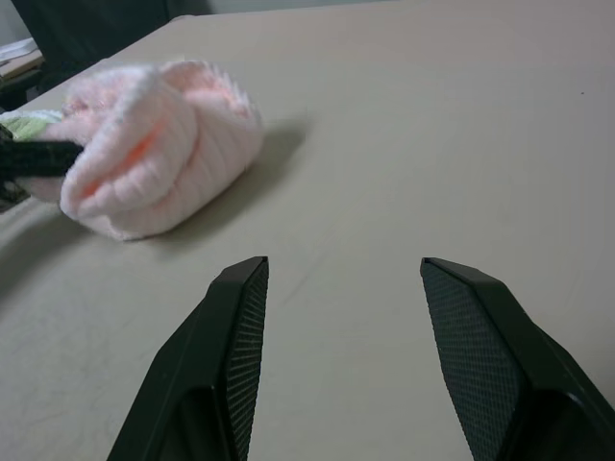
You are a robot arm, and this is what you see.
[request] How far do you reckon the towel at 158,144 is from the point at 457,289? Tell me briefly.
[reply] 216 mm or so.
[request] How far do you reckon the point at 299,205 is from the point at 185,109? Tell me briefly.
[reply] 100 mm or so.
[request] How far do you reckon the point at 32,318 is from the point at 66,286? Tell me briefly.
[reply] 28 mm or so.
[request] How far do you reckon the point at 256,193 is from the point at 130,224? Tell me briefly.
[reply] 93 mm or so.
[request] When you look at this picture and think about how far things are from the camera, which would you say is nearer, the point at 66,286 or the point at 457,289? Tell me briefly.
[reply] Closer: the point at 457,289
